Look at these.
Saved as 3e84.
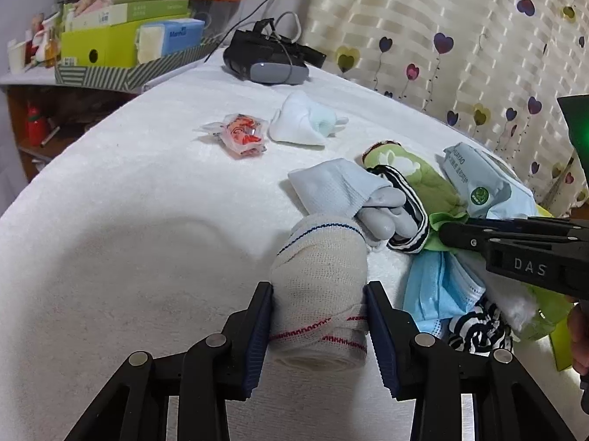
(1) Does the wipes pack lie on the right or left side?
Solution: right
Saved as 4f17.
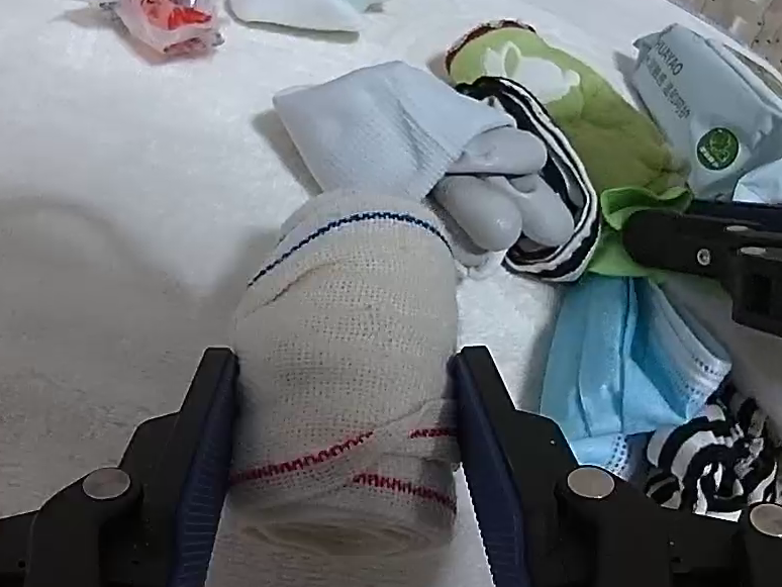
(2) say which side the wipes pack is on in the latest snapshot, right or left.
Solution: right
